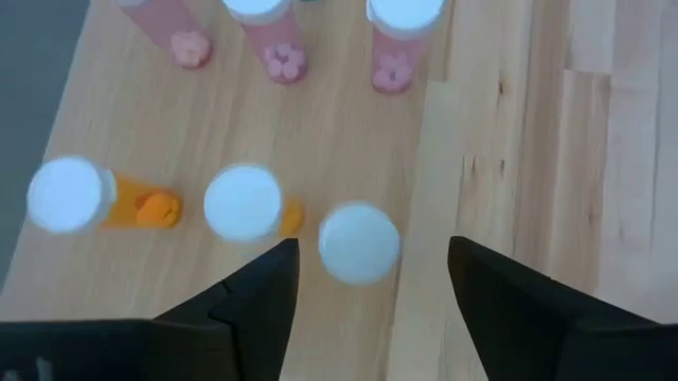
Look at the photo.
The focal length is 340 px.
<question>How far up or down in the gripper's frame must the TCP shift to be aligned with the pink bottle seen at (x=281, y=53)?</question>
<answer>Up 6.3 cm</answer>
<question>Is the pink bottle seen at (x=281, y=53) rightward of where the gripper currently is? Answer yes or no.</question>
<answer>No</answer>
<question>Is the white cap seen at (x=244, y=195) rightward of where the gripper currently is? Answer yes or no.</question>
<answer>No</answer>
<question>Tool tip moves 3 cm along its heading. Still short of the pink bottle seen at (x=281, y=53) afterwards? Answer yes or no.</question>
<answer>Yes</answer>
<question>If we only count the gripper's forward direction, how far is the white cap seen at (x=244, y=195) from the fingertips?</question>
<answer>1.1 cm</answer>
